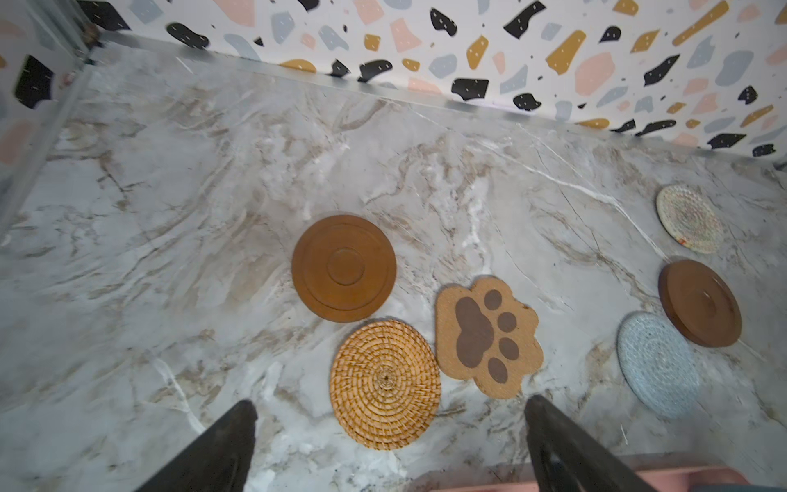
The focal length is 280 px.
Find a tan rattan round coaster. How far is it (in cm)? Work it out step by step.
Pixel: (383, 373)
Opposite edges: (330, 395), (439, 376)
Size in the image = sqrt((439 - 330)^2 + (395 - 376)^2) = 111 px
True size ≈ 10.5 cm
Depth = focal length * true size / size in the image = 280 * 10.5 / 111 = 26.5 cm
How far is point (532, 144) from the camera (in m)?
0.416
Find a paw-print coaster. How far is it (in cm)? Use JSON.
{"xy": [487, 345], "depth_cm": 29.3}
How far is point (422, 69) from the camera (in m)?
0.405
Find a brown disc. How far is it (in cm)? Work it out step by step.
Pixel: (342, 258)
Opposite edges: (343, 215), (343, 322)
Size in the image = 322 - 215 = 107 px
True size ≈ 10.8 cm
Depth = focal length * true size / size in the image = 280 * 10.8 / 107 = 28.3 cm
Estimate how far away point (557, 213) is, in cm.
37.8
